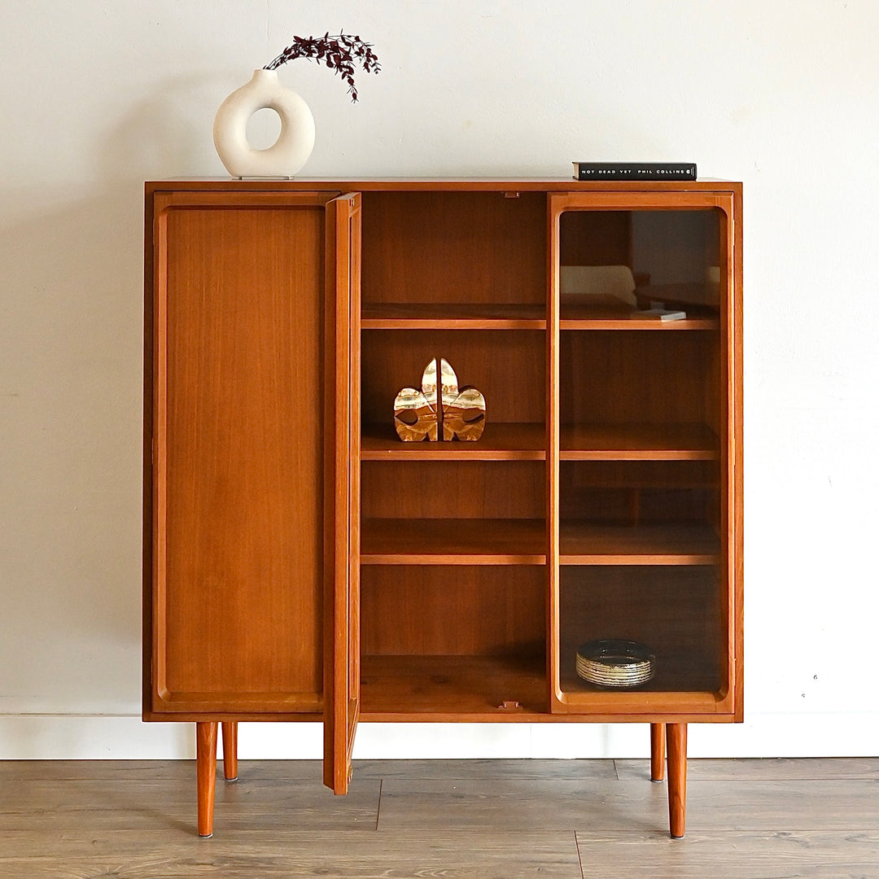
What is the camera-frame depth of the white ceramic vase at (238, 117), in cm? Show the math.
Edge pixels: (264, 69), (264, 178)
Real span across the view ≈ 22.6 cm
Span in pixels = 178 − 69 = 109 px
Focal length ≈ 1000 px
Depth = focal length × real span / span in pixels = 1000 × 22.6 / 109 = 207.3 cm
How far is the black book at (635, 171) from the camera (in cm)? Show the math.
Edge pixels: (574, 171), (697, 171)
Real span across the view ≈ 24.2 cm
Span in pixels = 697 − 574 = 123 px
Depth = focal length × real span / span in pixels = 1000 × 24.2 / 123 = 196.7 cm
